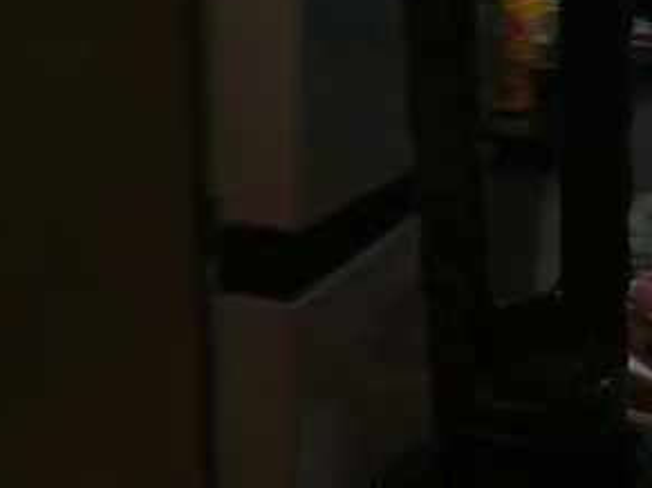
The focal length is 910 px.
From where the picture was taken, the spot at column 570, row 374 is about 91 millimetres away.
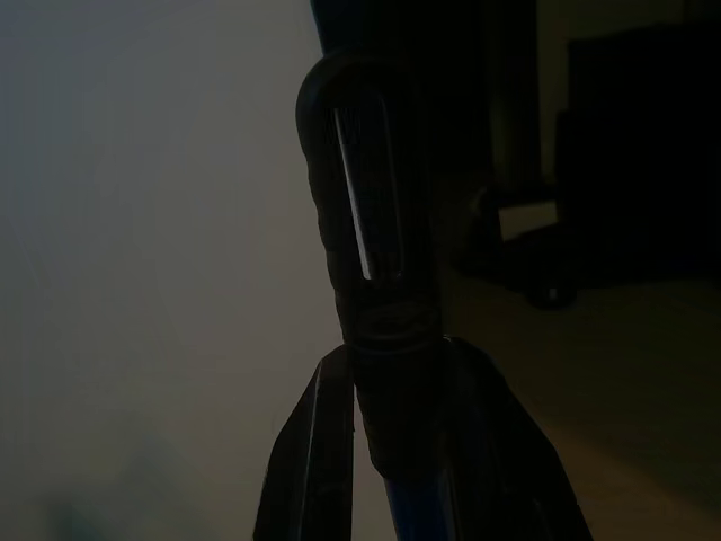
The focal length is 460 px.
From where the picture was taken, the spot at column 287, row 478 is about 72 millimetres away.
